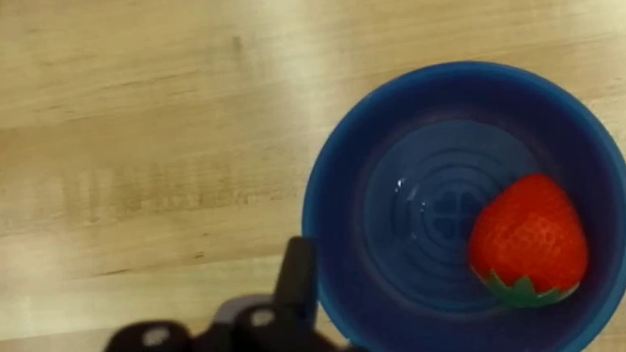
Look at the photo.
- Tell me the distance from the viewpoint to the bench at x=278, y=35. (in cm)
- Approximately 27.5cm.
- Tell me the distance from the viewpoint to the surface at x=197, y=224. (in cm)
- Approximately 28.7cm.
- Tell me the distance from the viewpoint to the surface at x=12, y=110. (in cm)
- Approximately 30.2cm.
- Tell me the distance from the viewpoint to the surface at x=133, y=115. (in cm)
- Approximately 29.0cm.
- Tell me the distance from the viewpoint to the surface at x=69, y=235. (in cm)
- Approximately 30.0cm.
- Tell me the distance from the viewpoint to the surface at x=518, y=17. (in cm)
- Approximately 25.4cm.
